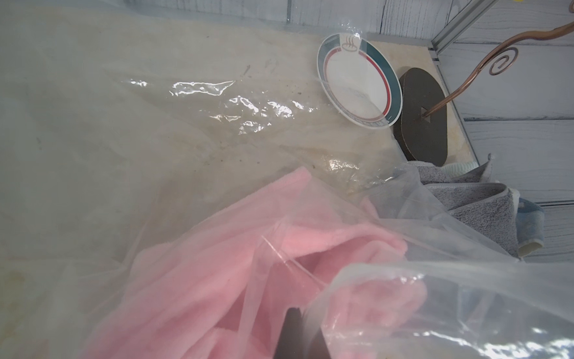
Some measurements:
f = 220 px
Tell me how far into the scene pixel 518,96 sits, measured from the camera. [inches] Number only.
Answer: 17.6
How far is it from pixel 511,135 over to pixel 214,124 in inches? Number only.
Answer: 23.9
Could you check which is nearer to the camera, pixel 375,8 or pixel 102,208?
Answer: pixel 102,208
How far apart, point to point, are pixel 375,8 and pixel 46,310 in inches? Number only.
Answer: 23.5
